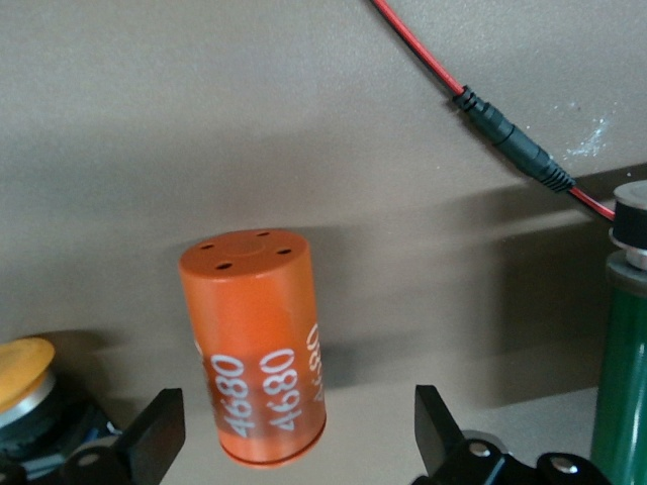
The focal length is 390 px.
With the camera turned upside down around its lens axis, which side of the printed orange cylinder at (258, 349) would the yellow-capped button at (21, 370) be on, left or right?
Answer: right
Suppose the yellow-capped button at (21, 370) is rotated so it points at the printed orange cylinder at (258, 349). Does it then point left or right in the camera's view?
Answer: right
